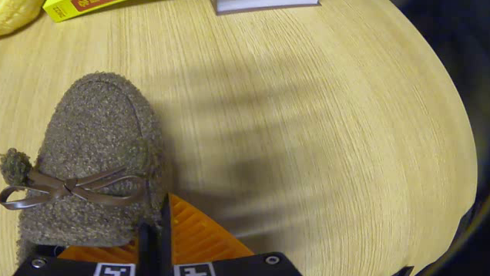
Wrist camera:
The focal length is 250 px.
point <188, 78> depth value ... 23 centimeters
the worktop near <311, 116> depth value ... 23 centimeters
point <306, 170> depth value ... 21 centimeters
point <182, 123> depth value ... 22 centimeters
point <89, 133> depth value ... 12 centimeters
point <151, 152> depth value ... 13 centimeters
